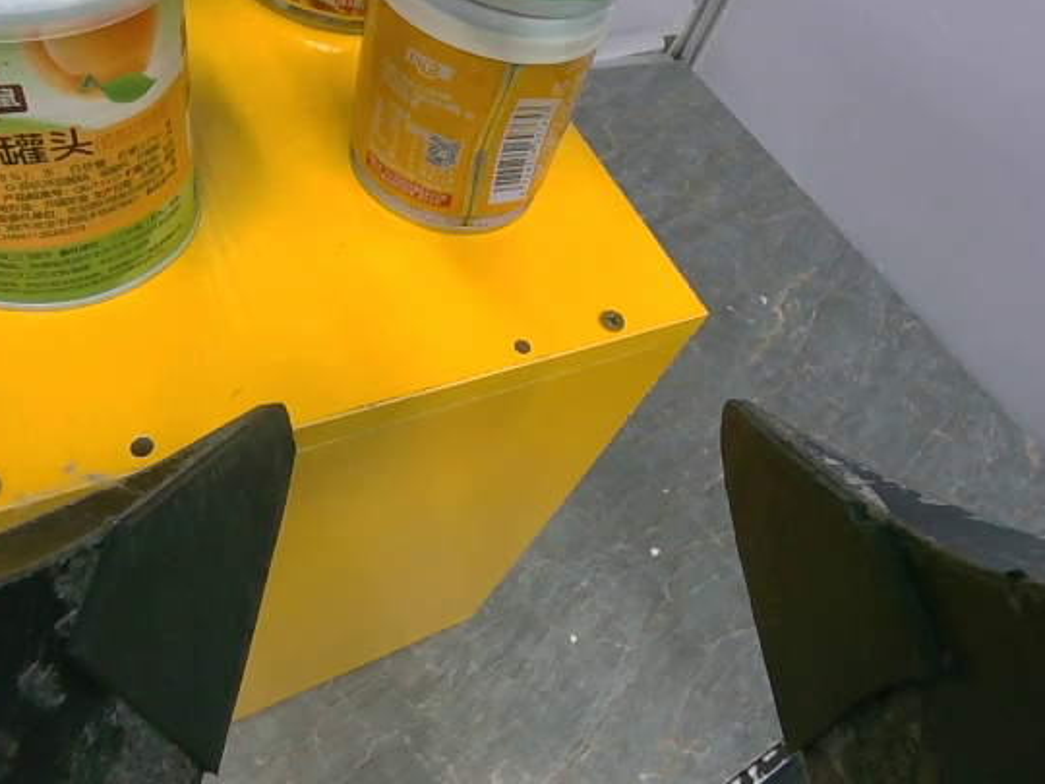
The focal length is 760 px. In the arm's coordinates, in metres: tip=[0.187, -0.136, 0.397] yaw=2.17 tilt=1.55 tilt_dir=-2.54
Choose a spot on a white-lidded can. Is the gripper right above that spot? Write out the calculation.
White-lidded can: pixel (41, 165)
Spot straight below the gripper: (337, 749)
Error right in the image: about -0.098 m
Error up in the image: about 0.043 m
Image right, in the arm's axes = (cos(yaw), sin(yaw)) = (cos(2.17), sin(2.17)) = (-0.564, 0.826)
Image up, in the arm's axes = (-sin(yaw), cos(yaw)) = (-0.826, -0.564)
Move = error right * image right + error up * image up = -0.098 * (-0.564, 0.826) + 0.043 * (-0.826, -0.564) = (0.020, -0.105) m
Target = tip + move = (0.187, -0.136) + (0.020, -0.105) = (0.207, -0.241) m
Length of the move = sqrt(0.020^2 + (-0.105)^2) = 0.107 m
Lined up (within 0.02 m)? 0.107 >= 0.02, so no
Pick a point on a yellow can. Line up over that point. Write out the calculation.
Yellow can: pixel (461, 115)
Spot straight below the gripper: (337, 749)
Error right in the image: about -0.013 m (measured in the arm's xy plane; from this camera angle, the point appears right of the landing spot)
Error up in the image: about 0.093 m
Image right, in the arm's axes = (cos(yaw), sin(yaw)) = (cos(2.17), sin(2.17)) = (-0.564, 0.826)
Image up, in the arm's axes = (-sin(yaw), cos(yaw)) = (-0.826, -0.564)
Move = error right * image right + error up * image up = -0.013 * (-0.564, 0.826) + 0.093 * (-0.826, -0.564) = (-0.069, -0.063) m
Target = tip + move = (0.187, -0.136) + (-0.069, -0.063) = (0.118, -0.199) m
Length of the move = sqrt((-0.069)^2 + (-0.063)^2) = 0.093 m
Lined up before the move (within 0.02 m)? 0.093 >= 0.02, so no
